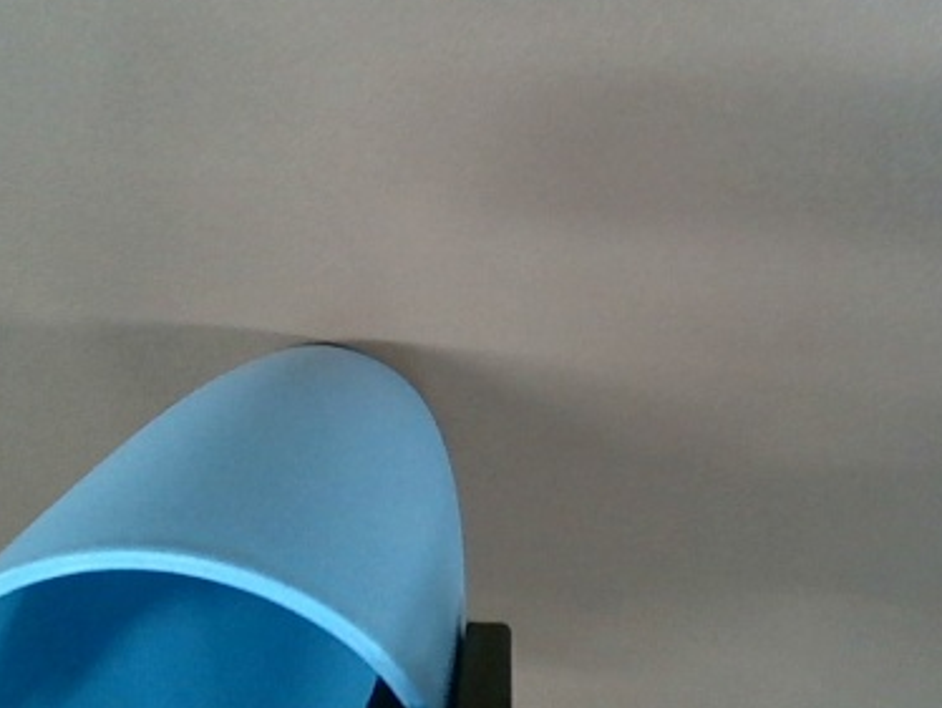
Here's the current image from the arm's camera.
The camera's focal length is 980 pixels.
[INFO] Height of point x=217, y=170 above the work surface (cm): 0
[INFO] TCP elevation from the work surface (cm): 7
